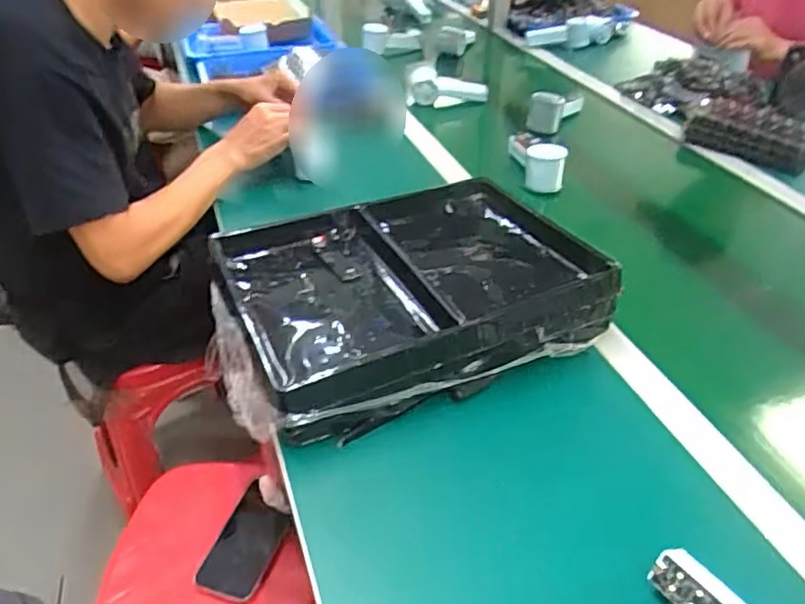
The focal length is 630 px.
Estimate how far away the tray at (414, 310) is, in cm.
68.9
